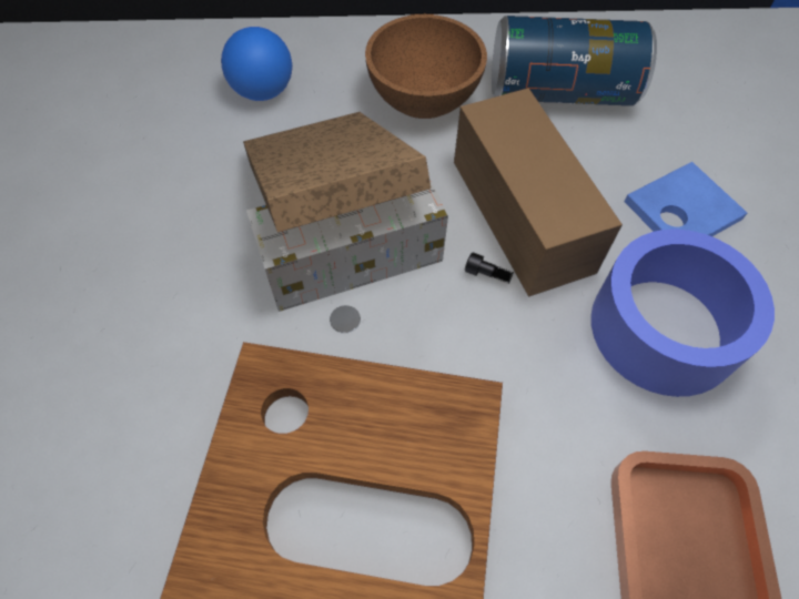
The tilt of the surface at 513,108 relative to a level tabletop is 0 degrees.
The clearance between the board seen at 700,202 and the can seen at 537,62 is 6.6 cm.
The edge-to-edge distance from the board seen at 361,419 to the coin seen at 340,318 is 2.4 cm.
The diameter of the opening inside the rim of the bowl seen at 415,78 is 8.9 cm.
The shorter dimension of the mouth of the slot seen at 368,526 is 5.0 cm.
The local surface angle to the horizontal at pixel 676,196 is 0 degrees.
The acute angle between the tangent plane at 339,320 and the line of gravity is 90 degrees.
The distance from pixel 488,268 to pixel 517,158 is 7.9 cm.
